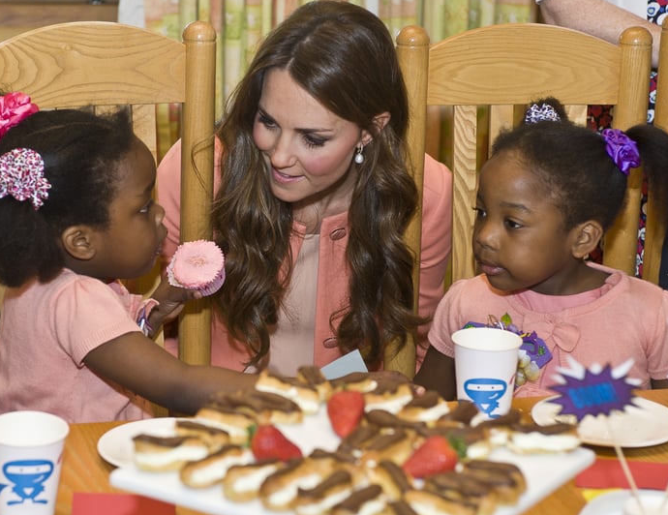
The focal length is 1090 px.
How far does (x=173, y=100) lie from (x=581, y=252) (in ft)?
2.49

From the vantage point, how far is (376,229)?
2.07 meters

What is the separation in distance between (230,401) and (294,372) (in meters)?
1.14

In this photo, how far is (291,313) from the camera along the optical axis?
85.2 inches

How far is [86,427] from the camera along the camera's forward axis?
4.50ft

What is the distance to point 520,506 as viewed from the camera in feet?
2.91

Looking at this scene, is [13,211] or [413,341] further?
[413,341]

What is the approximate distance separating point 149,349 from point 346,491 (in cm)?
67

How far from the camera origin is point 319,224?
2.16 m

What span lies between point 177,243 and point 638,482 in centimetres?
109

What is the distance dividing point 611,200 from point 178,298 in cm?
78

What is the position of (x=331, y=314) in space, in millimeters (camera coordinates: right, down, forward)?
(-5, 111, 2147)

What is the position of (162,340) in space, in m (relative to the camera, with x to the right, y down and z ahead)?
(-0.33, 0.16, 2.07)

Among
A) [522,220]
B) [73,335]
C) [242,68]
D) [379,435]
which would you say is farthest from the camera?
[242,68]

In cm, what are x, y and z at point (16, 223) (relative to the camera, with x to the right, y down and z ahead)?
(-45, -5, 154)

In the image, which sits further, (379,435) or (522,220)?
(522,220)

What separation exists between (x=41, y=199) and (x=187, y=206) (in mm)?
475

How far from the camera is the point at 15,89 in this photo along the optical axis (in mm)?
1812

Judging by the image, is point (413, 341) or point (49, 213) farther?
point (413, 341)

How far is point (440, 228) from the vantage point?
2.17m

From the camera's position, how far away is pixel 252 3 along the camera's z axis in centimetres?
287

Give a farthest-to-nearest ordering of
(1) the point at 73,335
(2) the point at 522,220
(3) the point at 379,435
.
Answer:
(2) the point at 522,220, (1) the point at 73,335, (3) the point at 379,435

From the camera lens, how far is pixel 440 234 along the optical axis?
2.18 m
